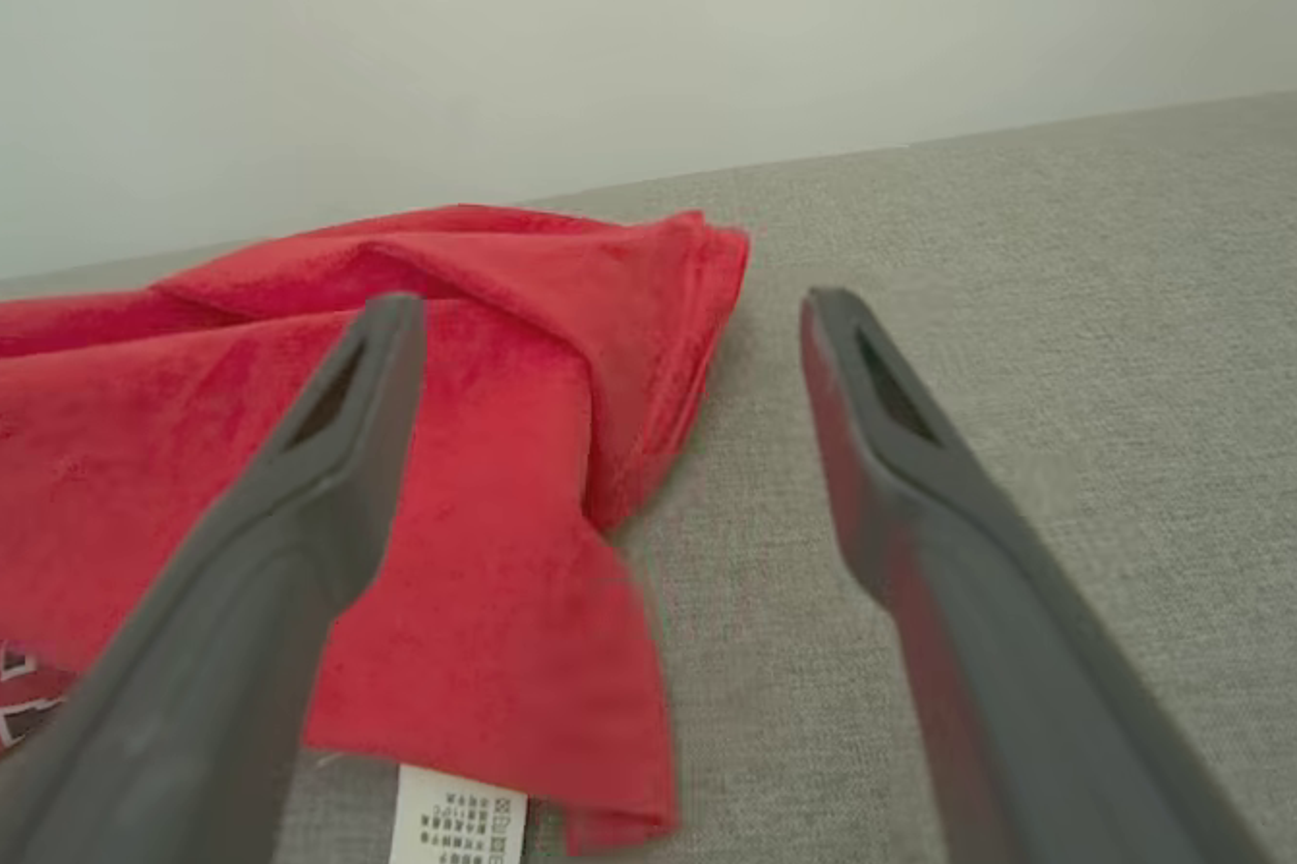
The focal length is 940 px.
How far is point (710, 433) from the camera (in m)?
0.28
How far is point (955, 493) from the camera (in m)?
0.08
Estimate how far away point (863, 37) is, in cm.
58.0
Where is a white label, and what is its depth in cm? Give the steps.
Position in the image: (451, 863)
Edges: (393, 839), (520, 854)
Size in pixels = sqrt((520 - 393)^2 + (854 - 839)^2) = 128 px
Actual size: about 2.6 cm
Depth = focal length * actual size / size in pixels = 940 * 2.6 / 128 = 19.1 cm
